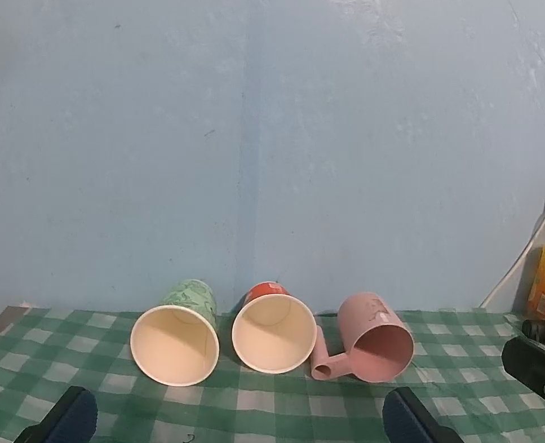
[request] What depth would a depth sensor at the camera report for the spot at pixel [323, 217]? I need it in inches.
[reply] Roughly 17.8 inches
[request] closer to camera: the spot at pixel [269, 86] or the spot at pixel [75, 379]?
[reply] The spot at pixel [75, 379]
[request] Answer this for the image: the spot at pixel [76, 168] closer to the camera than the spot at pixel [174, 365]? (Y/N)
[reply] N
[request] What's the spatial distance between the spot at pixel [76, 168] and the spot at pixel [75, 379]? I need it in inches.
[reply] Roughly 10.3 inches
